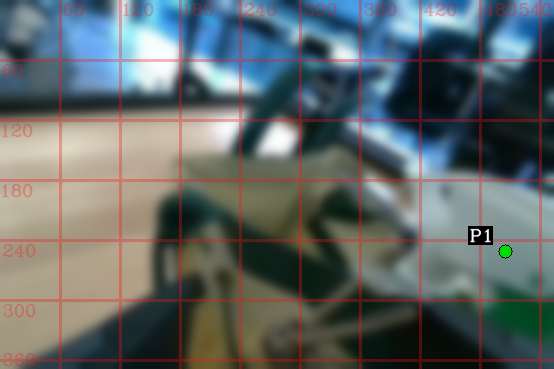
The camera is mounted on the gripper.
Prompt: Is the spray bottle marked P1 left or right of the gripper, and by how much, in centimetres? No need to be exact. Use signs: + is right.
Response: +6

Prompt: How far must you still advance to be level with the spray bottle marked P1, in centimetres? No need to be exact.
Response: 1

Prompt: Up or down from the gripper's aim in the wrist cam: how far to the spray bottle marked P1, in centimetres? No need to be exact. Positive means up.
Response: +1

